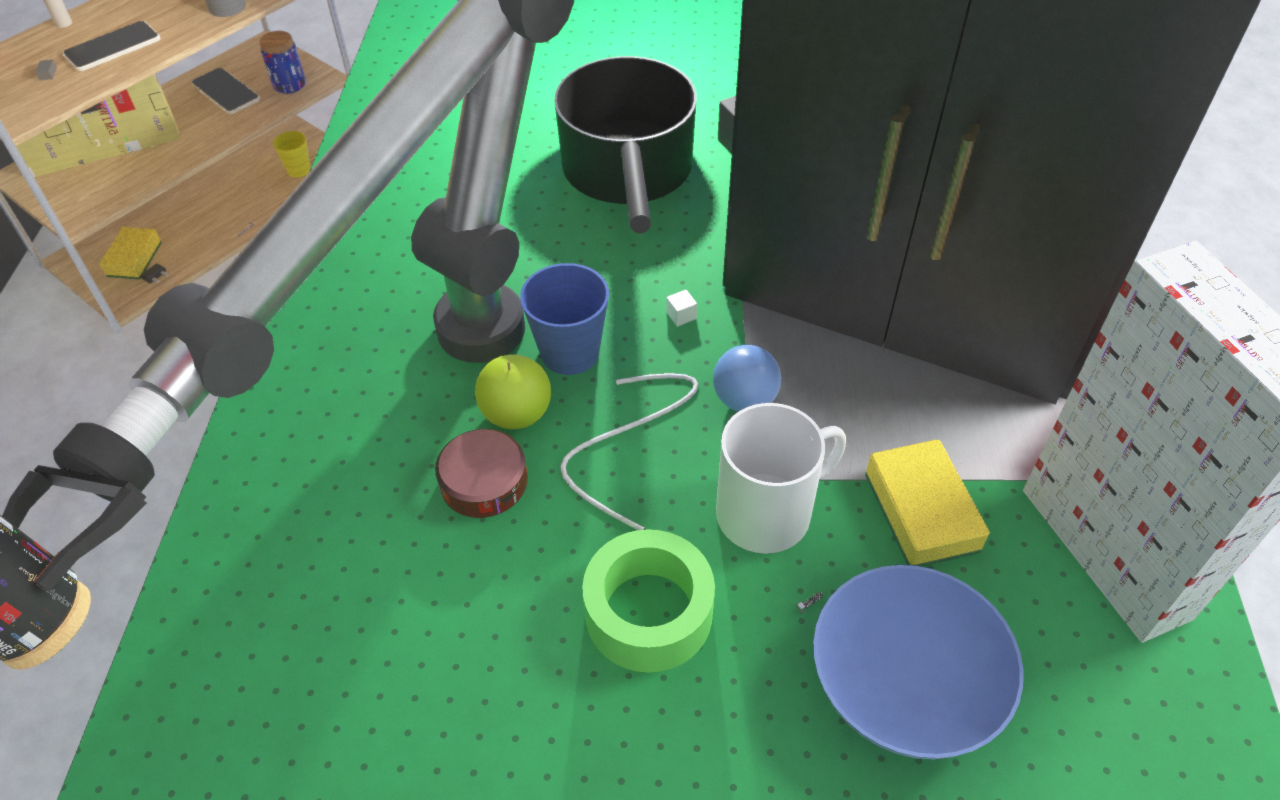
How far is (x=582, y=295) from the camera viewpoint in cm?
109.9

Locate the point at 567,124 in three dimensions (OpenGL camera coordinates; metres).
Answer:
(-0.084, 0.320, -1.218)

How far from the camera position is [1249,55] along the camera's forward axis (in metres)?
2.576

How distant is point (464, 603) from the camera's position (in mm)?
934

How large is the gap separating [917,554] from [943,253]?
0.934 ft

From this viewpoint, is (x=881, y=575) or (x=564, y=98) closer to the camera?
(x=881, y=575)

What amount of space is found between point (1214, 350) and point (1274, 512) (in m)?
0.143

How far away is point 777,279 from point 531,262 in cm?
29.0

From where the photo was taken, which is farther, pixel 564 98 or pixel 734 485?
pixel 564 98

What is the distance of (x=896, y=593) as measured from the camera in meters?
0.901

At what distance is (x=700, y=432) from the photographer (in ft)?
3.449

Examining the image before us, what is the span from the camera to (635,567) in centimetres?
93.6

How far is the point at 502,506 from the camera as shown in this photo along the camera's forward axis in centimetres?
98.2

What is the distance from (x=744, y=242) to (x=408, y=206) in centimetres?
43.5

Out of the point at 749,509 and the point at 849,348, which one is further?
the point at 849,348

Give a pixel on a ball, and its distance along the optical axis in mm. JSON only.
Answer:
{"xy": [746, 377], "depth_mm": 1014}

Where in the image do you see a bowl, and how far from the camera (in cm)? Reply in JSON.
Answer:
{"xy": [918, 662], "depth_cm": 88.9}

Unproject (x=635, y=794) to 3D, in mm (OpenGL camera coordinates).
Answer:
(-4, -311, -826)

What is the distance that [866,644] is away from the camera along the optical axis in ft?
2.947
